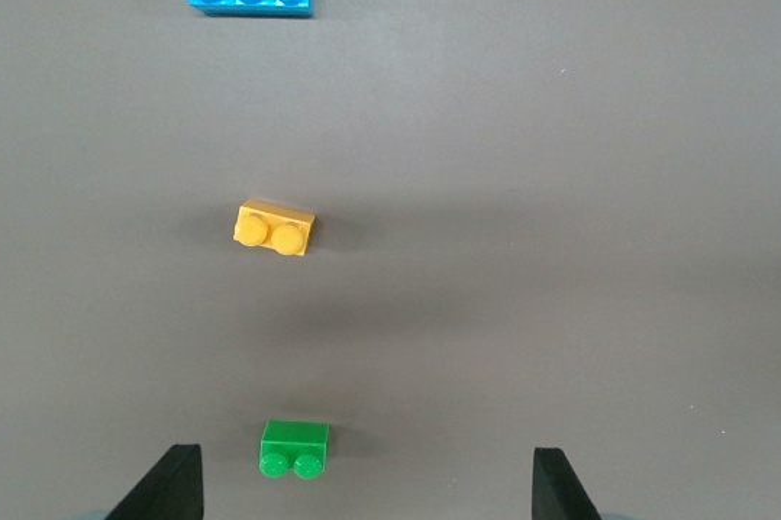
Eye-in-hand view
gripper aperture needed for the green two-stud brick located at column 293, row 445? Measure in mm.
62

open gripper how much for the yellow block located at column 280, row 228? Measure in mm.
40

